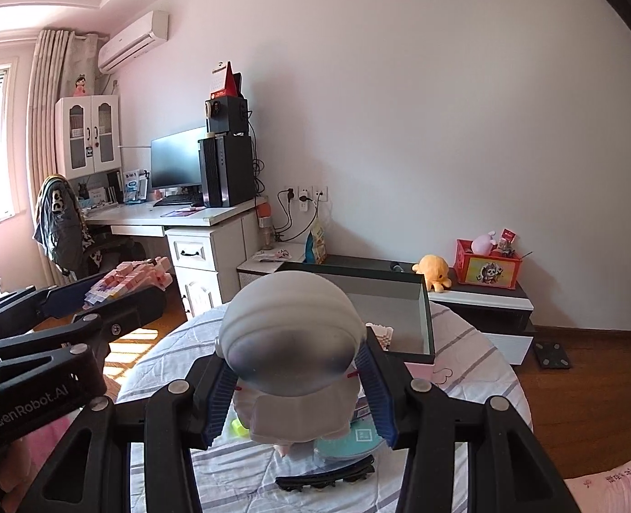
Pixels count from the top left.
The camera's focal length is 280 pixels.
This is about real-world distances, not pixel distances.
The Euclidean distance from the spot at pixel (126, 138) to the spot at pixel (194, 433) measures 261.0 centimeters.
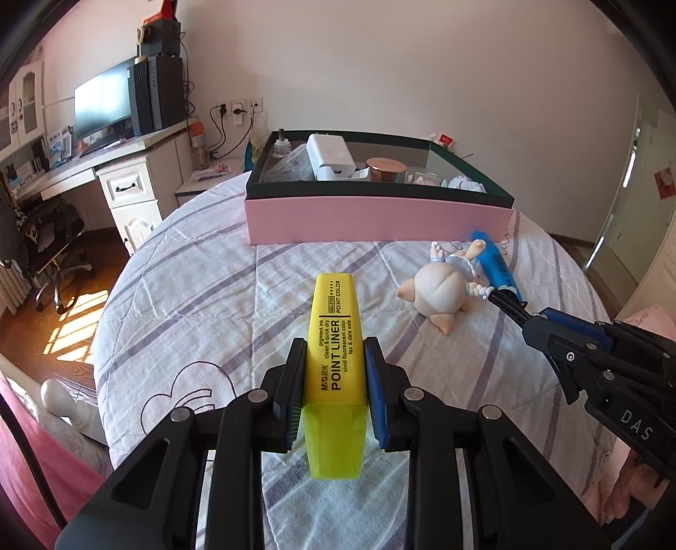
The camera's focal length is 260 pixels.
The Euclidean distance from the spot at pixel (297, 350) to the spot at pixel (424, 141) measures 43.6 centimeters.
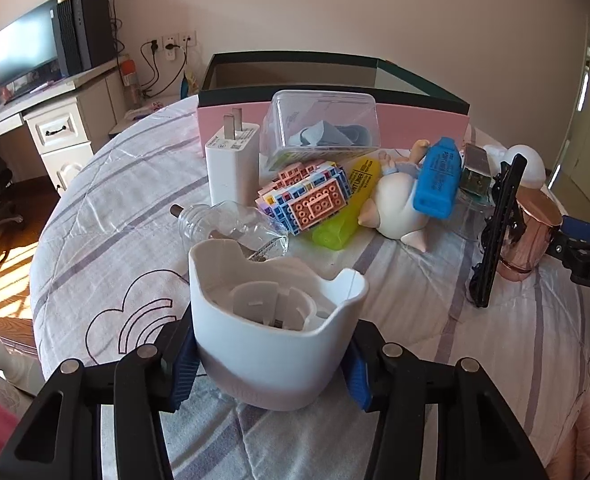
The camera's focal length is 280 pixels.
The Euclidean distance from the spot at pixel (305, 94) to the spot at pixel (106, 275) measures 14.1 centimeters.
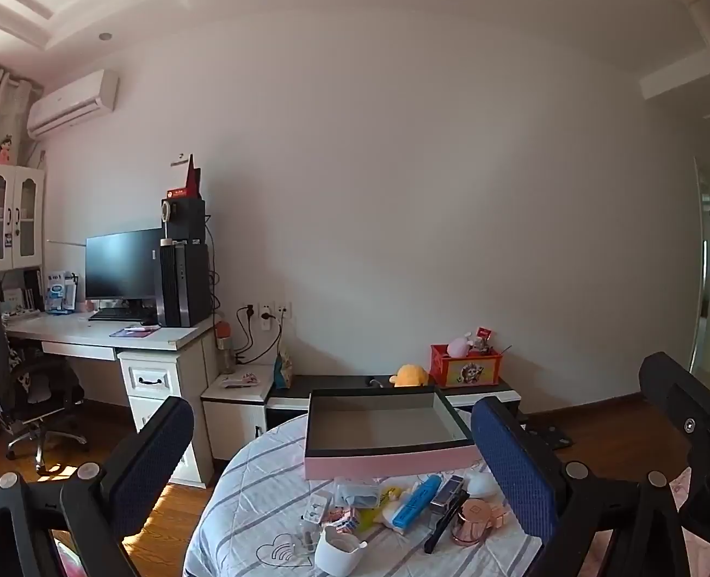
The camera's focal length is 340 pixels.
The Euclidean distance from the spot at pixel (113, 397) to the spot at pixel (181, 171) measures 154.2 centimeters.
